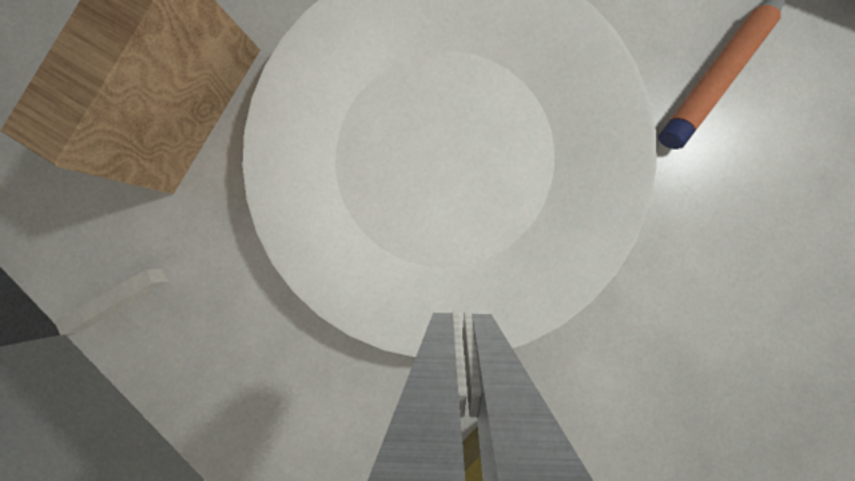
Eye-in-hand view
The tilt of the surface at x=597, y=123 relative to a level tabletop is 19 degrees.
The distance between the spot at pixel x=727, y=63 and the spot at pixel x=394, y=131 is 17.7 centimetres.
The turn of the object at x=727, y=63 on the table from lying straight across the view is 53 degrees.
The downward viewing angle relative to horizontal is 85 degrees.
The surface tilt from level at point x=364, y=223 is 2 degrees.
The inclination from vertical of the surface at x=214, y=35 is 0 degrees.
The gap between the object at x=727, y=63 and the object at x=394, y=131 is 1.3 centimetres.
